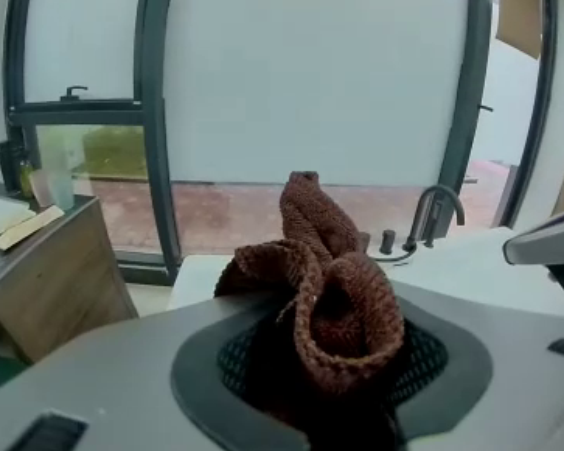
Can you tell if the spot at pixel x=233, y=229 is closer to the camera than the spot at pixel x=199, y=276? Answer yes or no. No.
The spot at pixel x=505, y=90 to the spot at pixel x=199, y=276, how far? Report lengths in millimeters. 1973
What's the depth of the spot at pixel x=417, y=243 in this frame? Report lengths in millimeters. 859
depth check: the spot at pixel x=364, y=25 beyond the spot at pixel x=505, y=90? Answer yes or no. No.
